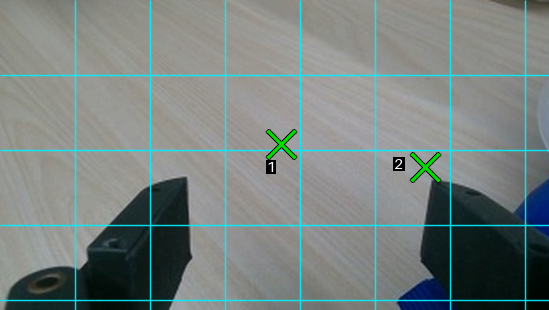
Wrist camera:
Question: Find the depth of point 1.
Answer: 0.189 m

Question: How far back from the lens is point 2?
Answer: 0.169 m

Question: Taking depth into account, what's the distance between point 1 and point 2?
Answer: 0.068 m

